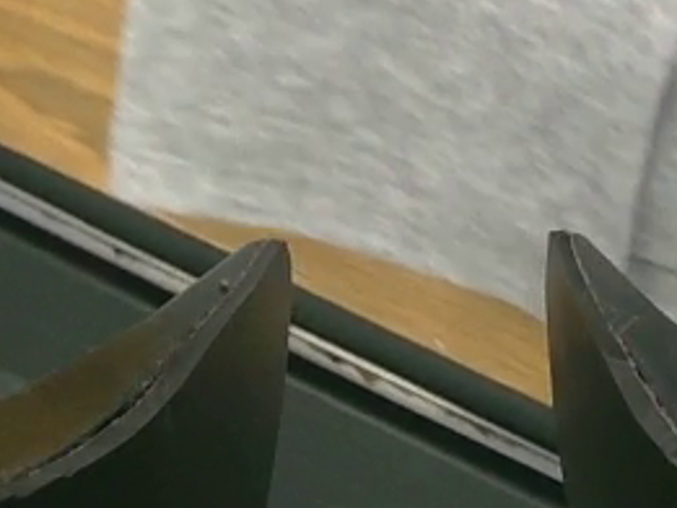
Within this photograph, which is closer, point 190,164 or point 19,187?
point 190,164

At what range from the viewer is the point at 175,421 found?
9.6 centimetres

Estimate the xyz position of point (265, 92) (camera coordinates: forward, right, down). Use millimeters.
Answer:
(220, -15, -35)

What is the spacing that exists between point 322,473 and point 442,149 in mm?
85

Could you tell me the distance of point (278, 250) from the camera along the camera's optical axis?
14.6 centimetres

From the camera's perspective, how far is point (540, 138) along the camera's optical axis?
7.90 inches

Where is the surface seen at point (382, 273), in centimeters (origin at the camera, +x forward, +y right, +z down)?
(22.6, 1.0, 0.4)

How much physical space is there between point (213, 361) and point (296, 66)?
0.389ft

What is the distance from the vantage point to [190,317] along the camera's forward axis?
11.5cm

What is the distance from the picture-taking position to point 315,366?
0.242 metres

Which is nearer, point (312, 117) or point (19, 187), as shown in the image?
point (312, 117)

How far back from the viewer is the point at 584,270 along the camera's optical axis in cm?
12.5

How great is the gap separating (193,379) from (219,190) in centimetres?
13.6

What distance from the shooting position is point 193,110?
0.229 meters

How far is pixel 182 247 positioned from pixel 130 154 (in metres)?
0.025

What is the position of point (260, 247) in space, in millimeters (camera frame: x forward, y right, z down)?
(142, -10, -1)

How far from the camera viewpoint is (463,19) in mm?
199

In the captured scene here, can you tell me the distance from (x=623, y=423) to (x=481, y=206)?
0.124m

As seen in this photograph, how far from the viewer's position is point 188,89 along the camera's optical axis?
0.228 m

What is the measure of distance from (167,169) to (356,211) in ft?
0.153
